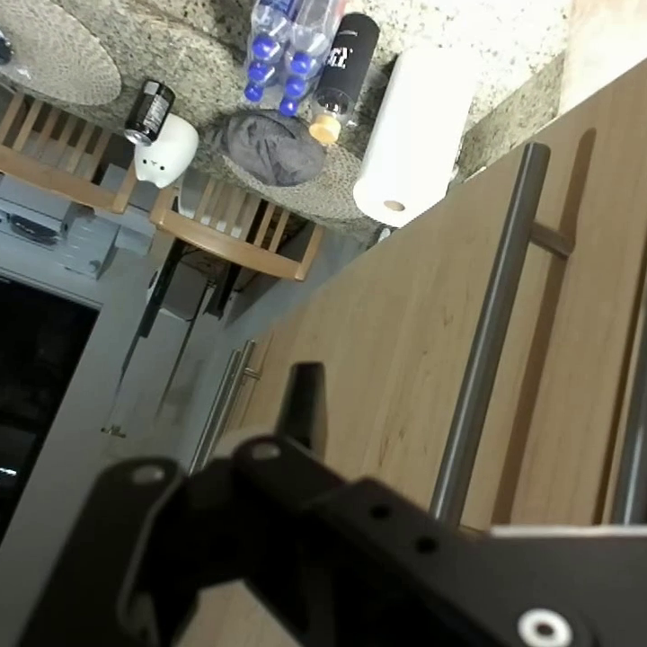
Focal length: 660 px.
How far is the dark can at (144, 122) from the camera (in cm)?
133.0
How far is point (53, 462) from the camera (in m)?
4.23
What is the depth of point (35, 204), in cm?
398.1
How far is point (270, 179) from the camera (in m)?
1.44
